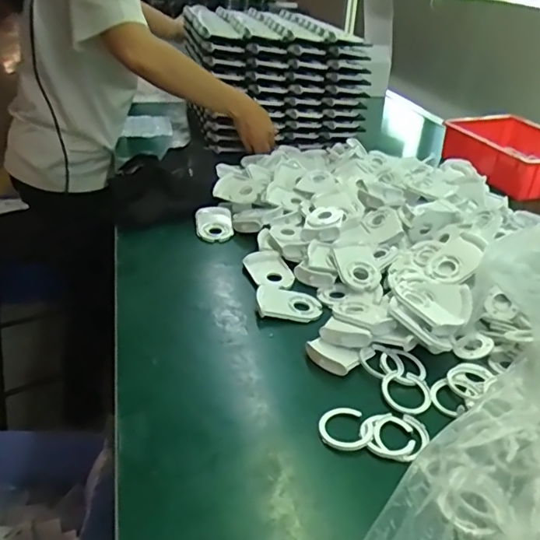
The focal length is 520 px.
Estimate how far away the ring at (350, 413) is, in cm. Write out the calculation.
Endpoints: (318, 429), (373, 429)
True span ~ 5.3 cm
Span in pixels = 373 - 318 = 55 px
Depth = focal length * true span / span in pixels = 520 * 5.3 / 55 = 50.1 cm
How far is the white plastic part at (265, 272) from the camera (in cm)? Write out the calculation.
Endpoints: (245, 269), (291, 269)
True span ~ 6.4 cm
Span in pixels = 291 - 245 = 46 px
Depth = focal length * true span / span in pixels = 520 * 6.4 / 46 = 72.3 cm
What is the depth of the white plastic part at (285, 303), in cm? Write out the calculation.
Endpoints: (256, 299), (322, 308)
True span ~ 8.6 cm
Span in pixels = sqrt((322 - 256)**2 + (308 - 299)**2) = 67 px
Depth = focal length * true span / span in pixels = 520 * 8.6 / 67 = 66.7 cm
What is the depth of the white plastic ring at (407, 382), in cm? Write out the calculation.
Endpoints: (382, 393), (429, 393)
True span ~ 4.9 cm
Span in pixels = 429 - 382 = 47 px
Depth = focal length * true span / span in pixels = 520 * 4.9 / 47 = 54.2 cm
